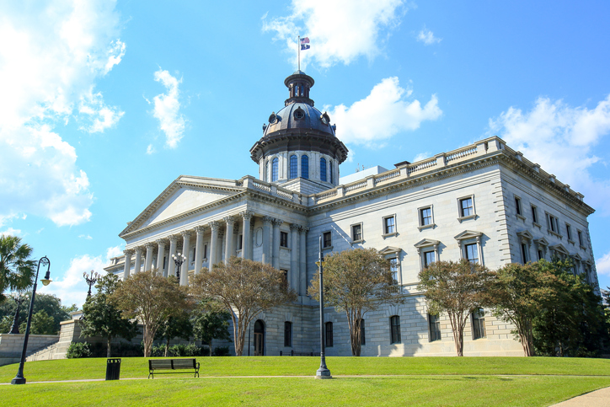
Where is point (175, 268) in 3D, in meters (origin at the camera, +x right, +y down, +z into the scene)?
(-13.35, 6.70, 53.06)

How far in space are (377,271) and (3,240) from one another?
26.2 metres

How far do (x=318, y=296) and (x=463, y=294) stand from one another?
10.3m

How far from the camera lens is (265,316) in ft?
142

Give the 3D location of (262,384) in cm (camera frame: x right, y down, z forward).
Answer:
(-143, 608, 1725)

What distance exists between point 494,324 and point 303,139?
3289 centimetres

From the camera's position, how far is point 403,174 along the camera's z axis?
143 feet

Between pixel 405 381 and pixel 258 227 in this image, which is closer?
pixel 405 381

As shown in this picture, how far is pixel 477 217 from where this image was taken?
3797 centimetres

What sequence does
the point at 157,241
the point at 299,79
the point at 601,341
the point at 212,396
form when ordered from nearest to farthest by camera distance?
the point at 212,396 → the point at 601,341 → the point at 157,241 → the point at 299,79

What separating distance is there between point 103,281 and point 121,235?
2178 cm

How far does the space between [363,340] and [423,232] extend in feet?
33.7

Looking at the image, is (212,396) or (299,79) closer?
(212,396)

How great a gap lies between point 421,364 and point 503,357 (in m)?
4.67

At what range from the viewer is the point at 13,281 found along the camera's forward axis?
3531cm

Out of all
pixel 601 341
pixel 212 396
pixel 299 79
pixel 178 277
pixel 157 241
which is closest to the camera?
pixel 212 396

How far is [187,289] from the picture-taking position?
38.1 metres

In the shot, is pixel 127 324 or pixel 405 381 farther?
pixel 127 324

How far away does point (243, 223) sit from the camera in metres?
45.2

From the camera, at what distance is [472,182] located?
3891 centimetres

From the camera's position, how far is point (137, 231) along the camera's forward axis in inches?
2276

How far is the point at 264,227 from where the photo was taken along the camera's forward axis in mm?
46656

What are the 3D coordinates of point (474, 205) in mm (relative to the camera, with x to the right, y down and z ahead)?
(12652, 126, 38312)
